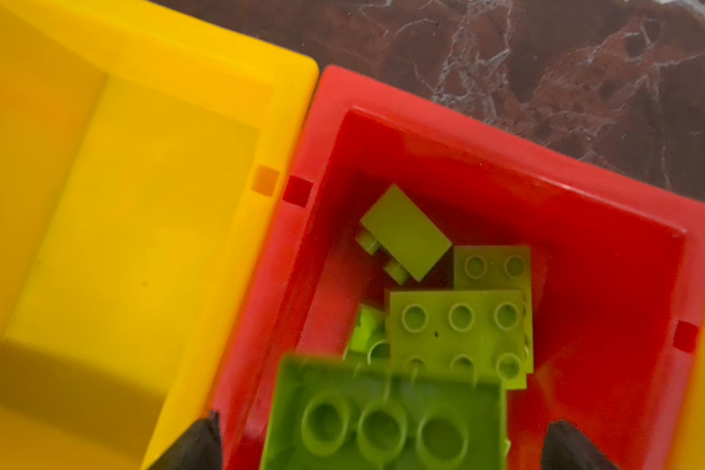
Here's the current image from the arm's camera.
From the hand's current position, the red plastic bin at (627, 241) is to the right.
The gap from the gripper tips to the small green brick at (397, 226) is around eight centimetres.
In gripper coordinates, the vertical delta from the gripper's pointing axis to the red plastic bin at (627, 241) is two centimetres up.
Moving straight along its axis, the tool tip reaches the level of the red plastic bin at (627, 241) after five centimetres.
